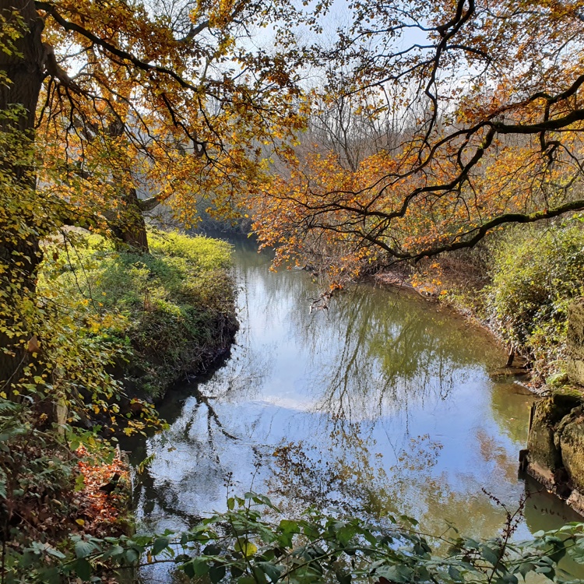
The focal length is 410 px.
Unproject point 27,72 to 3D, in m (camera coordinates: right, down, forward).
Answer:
(-2.39, -1.99, 3.67)

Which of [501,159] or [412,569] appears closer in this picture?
[412,569]

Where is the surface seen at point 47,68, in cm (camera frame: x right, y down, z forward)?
(-274, -250, 454)

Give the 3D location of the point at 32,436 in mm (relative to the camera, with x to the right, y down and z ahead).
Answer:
(-1568, 872, 2447)

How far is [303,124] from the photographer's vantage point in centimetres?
489

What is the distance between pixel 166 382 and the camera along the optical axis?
7.20 meters

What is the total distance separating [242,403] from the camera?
24.1 feet

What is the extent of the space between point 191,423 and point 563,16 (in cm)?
748

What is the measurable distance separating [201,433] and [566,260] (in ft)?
23.3

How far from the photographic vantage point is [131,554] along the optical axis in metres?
1.18

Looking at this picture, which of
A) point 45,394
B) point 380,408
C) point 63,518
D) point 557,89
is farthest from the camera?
point 380,408

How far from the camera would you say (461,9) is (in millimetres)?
3867

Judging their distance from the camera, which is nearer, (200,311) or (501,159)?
(501,159)

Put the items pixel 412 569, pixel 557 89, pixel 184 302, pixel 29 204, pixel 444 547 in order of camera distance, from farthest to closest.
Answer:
1. pixel 184 302
2. pixel 557 89
3. pixel 444 547
4. pixel 29 204
5. pixel 412 569

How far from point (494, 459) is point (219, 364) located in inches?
223

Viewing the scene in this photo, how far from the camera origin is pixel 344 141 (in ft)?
51.3

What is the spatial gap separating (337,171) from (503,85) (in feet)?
15.4

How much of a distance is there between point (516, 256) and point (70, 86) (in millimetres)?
8808

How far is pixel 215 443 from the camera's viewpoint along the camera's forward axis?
6035mm

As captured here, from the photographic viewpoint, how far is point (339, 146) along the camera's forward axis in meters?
16.3

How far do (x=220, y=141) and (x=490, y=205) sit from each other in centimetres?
542

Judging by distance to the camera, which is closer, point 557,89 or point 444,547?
point 444,547

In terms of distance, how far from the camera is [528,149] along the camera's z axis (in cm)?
659
